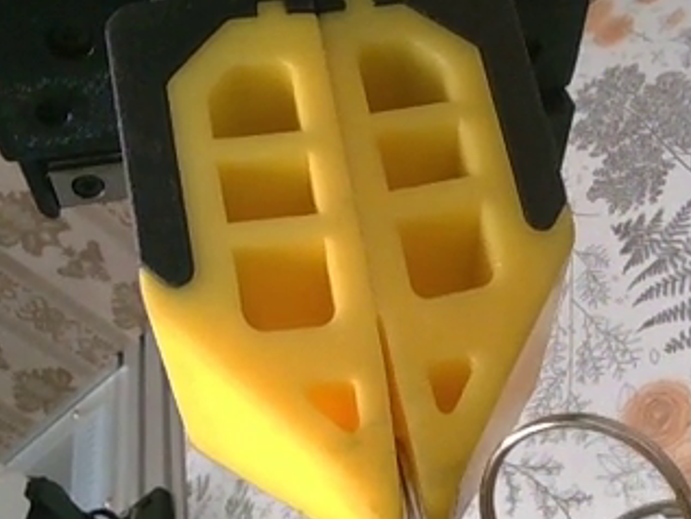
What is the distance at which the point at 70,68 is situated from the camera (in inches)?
5.13

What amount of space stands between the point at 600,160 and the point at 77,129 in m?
0.463

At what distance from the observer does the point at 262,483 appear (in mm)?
105

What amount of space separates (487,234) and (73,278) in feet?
2.458

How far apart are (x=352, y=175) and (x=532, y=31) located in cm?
6.5

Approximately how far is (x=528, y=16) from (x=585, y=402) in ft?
1.112

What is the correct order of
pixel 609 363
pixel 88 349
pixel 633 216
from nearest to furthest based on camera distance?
1. pixel 609 363
2. pixel 633 216
3. pixel 88 349

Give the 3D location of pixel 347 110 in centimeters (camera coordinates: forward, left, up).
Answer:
(10.3, 0.0, 1.8)

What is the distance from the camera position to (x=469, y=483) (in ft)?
0.315

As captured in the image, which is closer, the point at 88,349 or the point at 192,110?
the point at 192,110

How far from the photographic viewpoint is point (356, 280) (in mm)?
95

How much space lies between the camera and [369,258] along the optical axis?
0.316 ft

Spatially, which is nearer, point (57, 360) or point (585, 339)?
point (585, 339)

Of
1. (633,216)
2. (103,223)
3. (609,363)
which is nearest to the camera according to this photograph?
(609,363)

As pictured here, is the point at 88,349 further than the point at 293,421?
Yes

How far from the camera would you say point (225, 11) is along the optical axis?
0.354 ft

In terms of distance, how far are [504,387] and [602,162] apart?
487 millimetres

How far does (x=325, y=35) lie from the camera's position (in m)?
0.107

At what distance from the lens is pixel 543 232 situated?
0.324ft

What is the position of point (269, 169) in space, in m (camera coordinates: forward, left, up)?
(0.100, 0.009, 0.010)

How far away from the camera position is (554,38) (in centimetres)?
14.9

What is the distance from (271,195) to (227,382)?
0.077 ft

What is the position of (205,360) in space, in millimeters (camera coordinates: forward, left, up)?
(93, 15, -11)
